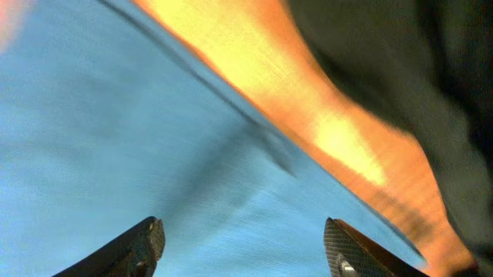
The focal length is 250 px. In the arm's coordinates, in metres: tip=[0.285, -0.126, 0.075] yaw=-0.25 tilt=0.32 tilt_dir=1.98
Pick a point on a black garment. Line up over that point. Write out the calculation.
Black garment: at (403, 51)
Going straight down, the gripper lands at: (268, 166)
Offset right in the picture ≈ 0.076 m
Offset up in the picture ≈ 0.074 m
Picture right, in the arm's axes = (cos(yaw), sin(yaw)) = (cos(-0.25), sin(-0.25)) = (0.969, -0.247)
Picture up, in the arm's axes = (-sin(yaw), cos(yaw)) = (0.247, 0.969)
Move = offset right × picture right + offset up × picture up = 0.076 × (0.969, -0.247) + 0.074 × (0.247, 0.969) = (0.092, 0.053) m
Target = tip + move = (0.285, -0.126) + (0.092, 0.053) = (0.377, -0.073) m
Distance to move = √(0.092² + 0.053²) = 0.106 m
Already lined up (within 0.02 m)? 0.106 ≥ 0.02, so no
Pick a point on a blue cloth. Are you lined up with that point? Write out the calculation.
Blue cloth: at (135, 141)
Going straight down, the gripper lands at: (268, 166)
Offset right in the picture ≈ -0.103 m
Offset up in the picture ≈ 0.013 m
Picture right, in the arm's axes = (cos(yaw), sin(yaw)) = (cos(-0.25), sin(-0.25)) = (0.969, -0.247)
Picture up, in the arm's axes = (-sin(yaw), cos(yaw)) = (0.247, 0.969)
Move = offset right × picture right + offset up × picture up = -0.103 × (0.969, -0.247) + 0.013 × (0.247, 0.969) = (-0.097, 0.038) m
Target = tip + move = (0.285, -0.126) + (-0.097, 0.038) = (0.188, -0.088) m
Distance to move = √((-0.097)² + 0.038²) = 0.104 m
Lined up (within 0.02 m)? 0.104 ≥ 0.02, so no
